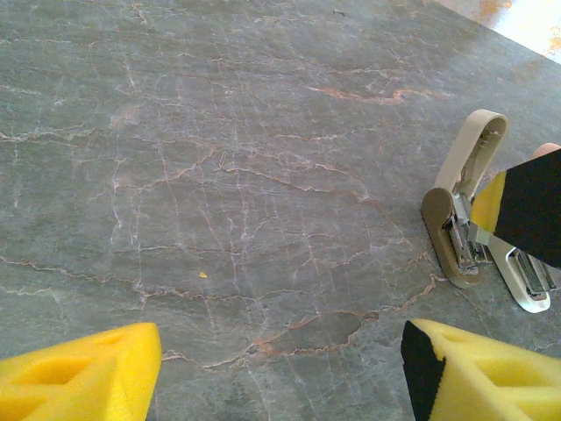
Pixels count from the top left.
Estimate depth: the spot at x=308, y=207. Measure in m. Roughly 0.209 m from the viewpoint.
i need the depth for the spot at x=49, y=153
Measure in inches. The depth is 6.5 in.
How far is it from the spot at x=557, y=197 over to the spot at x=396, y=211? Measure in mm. Close to 93 mm.
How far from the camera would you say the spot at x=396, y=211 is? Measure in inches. 9.3 in, roughly.
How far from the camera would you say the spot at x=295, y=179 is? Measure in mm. Around 217 mm.
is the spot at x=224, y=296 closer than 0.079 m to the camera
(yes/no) no
